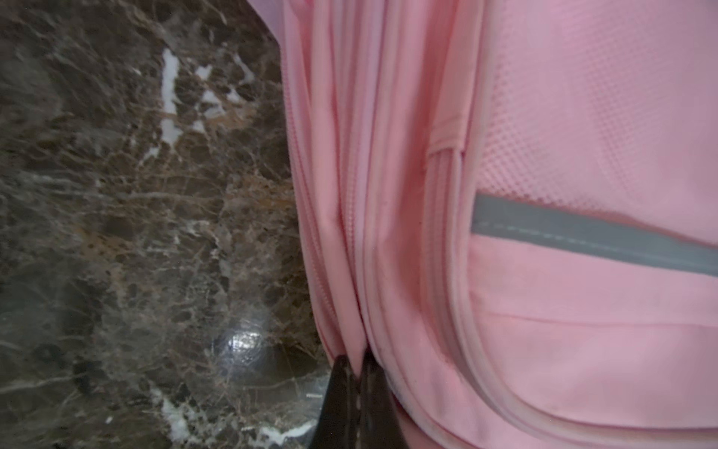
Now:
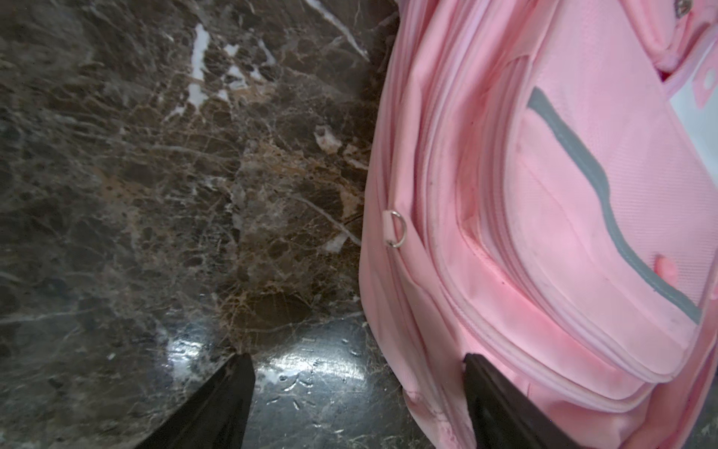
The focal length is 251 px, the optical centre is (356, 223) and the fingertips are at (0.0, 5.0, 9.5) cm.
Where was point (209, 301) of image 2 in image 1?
[202, 358]
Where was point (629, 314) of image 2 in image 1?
out of view
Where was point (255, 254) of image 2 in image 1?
[247, 303]
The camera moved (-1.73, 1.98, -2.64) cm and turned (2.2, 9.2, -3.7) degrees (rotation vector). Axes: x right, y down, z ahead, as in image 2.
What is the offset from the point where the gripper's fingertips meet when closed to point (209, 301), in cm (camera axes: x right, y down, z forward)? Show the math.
In image 1: (202, 358)
Lens distortion: small
With the camera's turn undone = (202, 358) rotated by (-2.2, -9.2, 3.7) degrees = (125, 376)
Shift in x = 125 - 209 = -84 px
Pixels from centre = 125 - 356 = -231 px
Depth = (focal length * move right - pixels from centre * move ahead) / shift = (251 * (-1.73) - (-231) * (-2.64)) / (-84) = (-434.23 - 609.84) / (-84) = -1044.07 / (-84) = 12.4 cm
Right of the camera ≈ -7.3 cm
Down from the camera ≈ 3.6 cm
Offset = (right, down, depth) - fingertips = (-7.3, 3.6, 12.4) - (0.0, 5.0, 9.5) = (-7.3, -1.4, 2.9) cm
Between the fingers? no
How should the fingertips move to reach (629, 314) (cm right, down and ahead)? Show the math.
In image 1: out of view, so can't triangulate
Estimated depth ≈ 13.6 cm
Right of the camera ≈ 14.8 cm
Down from the camera ≈ 4.6 cm
Offset = (right, down, depth) - fingertips = (14.8, 4.6, 13.6) - (0.0, 5.0, 9.5) = (14.8, -0.4, 4.1) cm
Between the fingers? no
